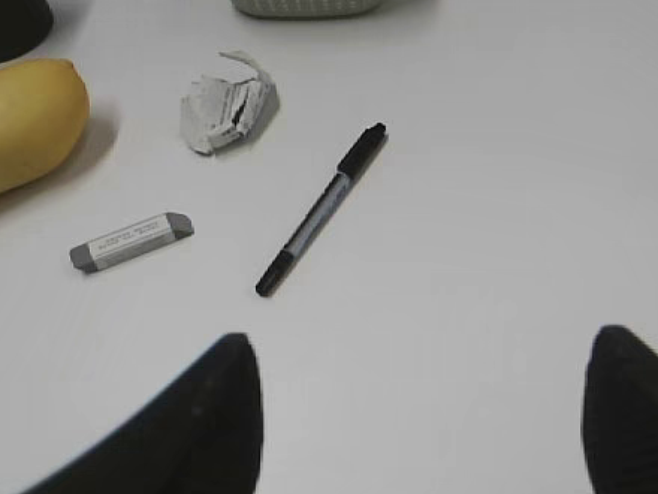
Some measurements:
Input: Suppose you drive the end effector forward by 500 mm. Would you still come up short of the mango? True or false?
Output: False.
Input: Looking at the image, is the mango situated on the gripper's left or right?
Output: Left.
Input: Give the lateral move that would center the gripper on the pen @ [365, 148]. Use millimetres.
Output: Left: 32 mm.
Input: Compute the distance along the gripper's forward axis from the finger tips to the pen. Use millimetres.
Output: About 332 mm.
